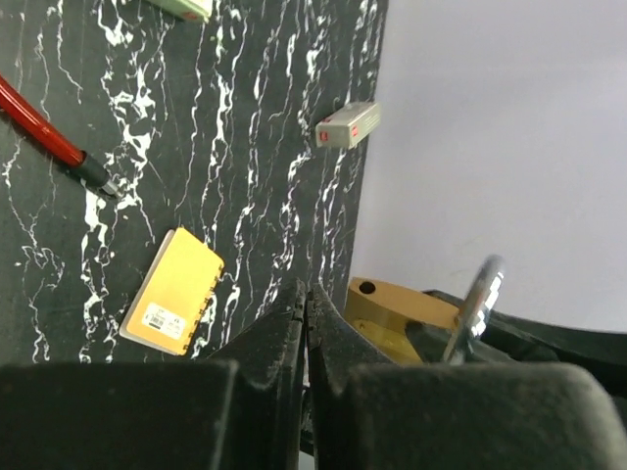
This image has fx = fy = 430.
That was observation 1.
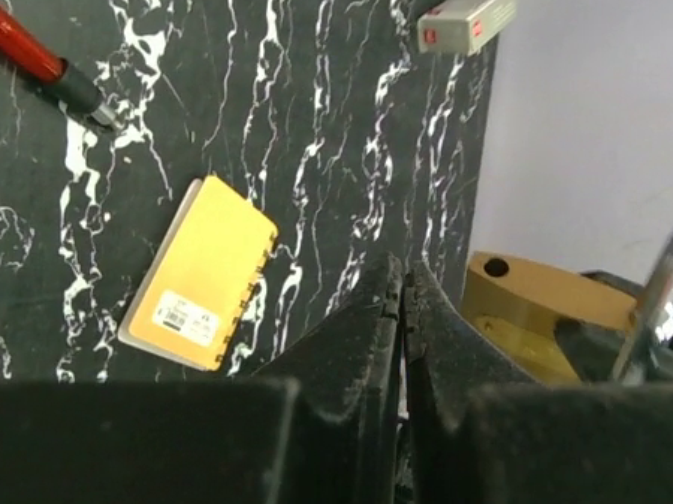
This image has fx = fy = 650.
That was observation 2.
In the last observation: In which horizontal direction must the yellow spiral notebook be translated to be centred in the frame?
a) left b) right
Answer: b
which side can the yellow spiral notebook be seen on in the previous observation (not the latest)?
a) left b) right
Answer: a
